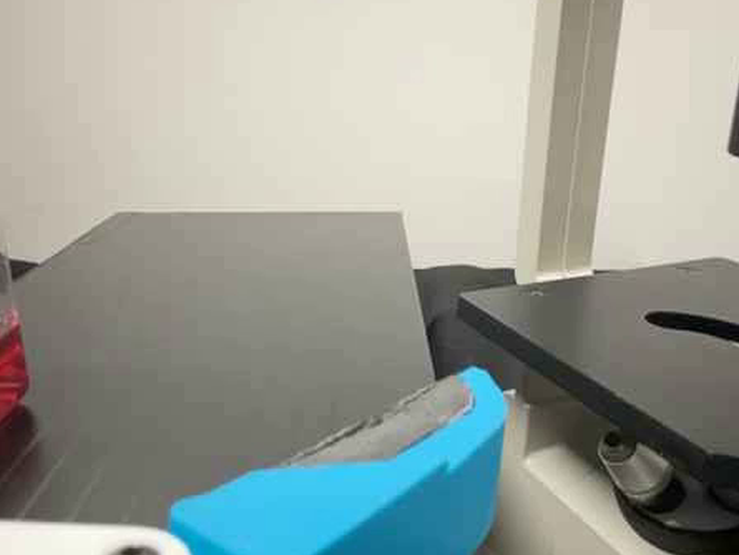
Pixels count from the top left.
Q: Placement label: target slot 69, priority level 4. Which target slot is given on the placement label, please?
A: The label gives target slot 69.
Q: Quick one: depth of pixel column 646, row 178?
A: about 102.3 centimeters
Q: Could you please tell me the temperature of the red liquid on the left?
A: I'm sorry, but a photo can't show how warm or cold the liquid is.
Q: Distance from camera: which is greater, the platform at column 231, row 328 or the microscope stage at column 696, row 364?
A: the platform
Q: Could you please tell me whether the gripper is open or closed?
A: Sorry, I can't tell from this view.
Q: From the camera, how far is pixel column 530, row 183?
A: about 40.1 centimeters
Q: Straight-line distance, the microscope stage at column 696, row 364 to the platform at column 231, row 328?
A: about 22.3 centimeters
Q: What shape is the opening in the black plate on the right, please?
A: It is a long, narrow slot with a rounded end.
